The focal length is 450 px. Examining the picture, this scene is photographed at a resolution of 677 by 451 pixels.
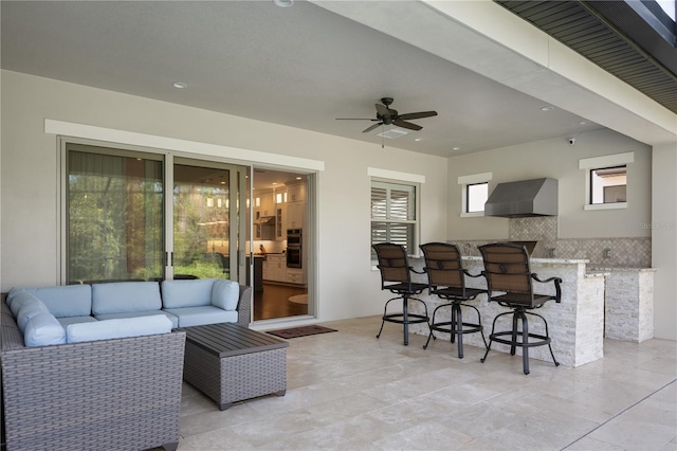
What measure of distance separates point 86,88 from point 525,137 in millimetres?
6110

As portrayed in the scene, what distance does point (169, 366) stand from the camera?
255 centimetres

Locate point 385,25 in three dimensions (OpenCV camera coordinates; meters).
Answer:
(0.29, -1.22, 2.76)

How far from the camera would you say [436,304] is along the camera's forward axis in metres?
5.64

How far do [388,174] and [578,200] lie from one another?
9.76 ft

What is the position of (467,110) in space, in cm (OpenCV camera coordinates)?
(163, -146, 571)

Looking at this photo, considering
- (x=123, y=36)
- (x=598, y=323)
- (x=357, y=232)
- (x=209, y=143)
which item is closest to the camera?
(x=123, y=36)

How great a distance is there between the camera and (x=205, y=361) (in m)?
3.38

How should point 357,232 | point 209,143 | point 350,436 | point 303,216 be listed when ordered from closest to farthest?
point 350,436 → point 209,143 → point 357,232 → point 303,216

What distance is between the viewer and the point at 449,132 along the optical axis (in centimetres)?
684

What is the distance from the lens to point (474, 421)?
3012 millimetres

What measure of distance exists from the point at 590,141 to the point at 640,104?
2054 millimetres

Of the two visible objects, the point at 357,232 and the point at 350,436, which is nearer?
the point at 350,436

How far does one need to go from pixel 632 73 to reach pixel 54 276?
19.7 ft

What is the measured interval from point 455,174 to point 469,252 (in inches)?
60.5

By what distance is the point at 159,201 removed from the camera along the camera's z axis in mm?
5422

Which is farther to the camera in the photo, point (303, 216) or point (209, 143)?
point (303, 216)

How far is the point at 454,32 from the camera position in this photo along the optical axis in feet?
9.29

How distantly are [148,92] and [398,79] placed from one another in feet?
9.16

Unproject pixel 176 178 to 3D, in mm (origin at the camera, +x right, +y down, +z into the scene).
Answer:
(-2006, -581, 5555)

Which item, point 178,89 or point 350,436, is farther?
point 178,89

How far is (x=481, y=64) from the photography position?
10.9 feet

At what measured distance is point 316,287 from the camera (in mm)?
6758
